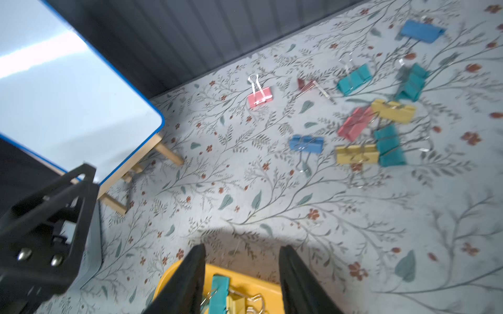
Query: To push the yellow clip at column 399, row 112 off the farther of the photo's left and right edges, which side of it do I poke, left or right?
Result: right
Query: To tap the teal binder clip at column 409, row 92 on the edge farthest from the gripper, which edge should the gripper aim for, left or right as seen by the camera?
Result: right
